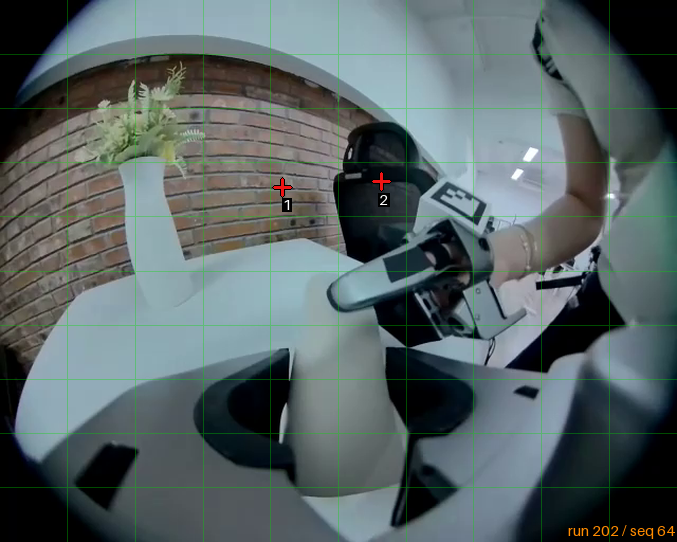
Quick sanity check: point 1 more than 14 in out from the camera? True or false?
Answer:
true
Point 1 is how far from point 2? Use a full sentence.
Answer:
Point 1 lies at a distance from point 2 of about 16.4 in.
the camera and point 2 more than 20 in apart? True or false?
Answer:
false
